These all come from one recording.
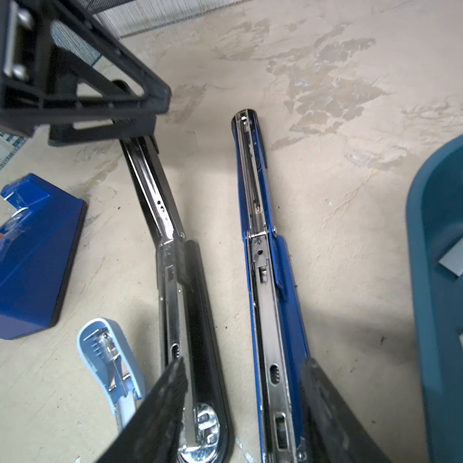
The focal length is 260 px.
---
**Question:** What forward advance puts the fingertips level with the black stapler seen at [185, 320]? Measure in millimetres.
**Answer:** 72

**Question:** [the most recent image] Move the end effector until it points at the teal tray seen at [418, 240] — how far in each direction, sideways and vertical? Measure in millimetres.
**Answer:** right: 74, up: 34

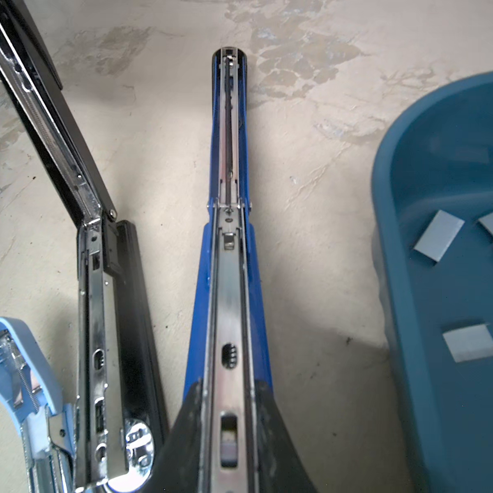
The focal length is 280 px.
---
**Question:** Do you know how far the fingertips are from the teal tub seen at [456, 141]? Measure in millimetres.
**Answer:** 145

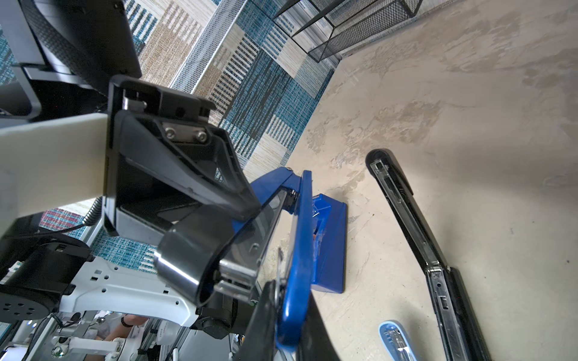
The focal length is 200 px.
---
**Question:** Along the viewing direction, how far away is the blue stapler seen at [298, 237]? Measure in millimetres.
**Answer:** 92

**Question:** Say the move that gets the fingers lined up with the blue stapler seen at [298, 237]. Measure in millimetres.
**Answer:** right: 7, up: 23

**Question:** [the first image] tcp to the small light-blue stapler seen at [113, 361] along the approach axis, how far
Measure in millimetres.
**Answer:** 66

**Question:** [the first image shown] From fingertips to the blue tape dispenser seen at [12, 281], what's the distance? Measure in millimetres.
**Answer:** 242

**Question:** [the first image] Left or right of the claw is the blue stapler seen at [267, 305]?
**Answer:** right

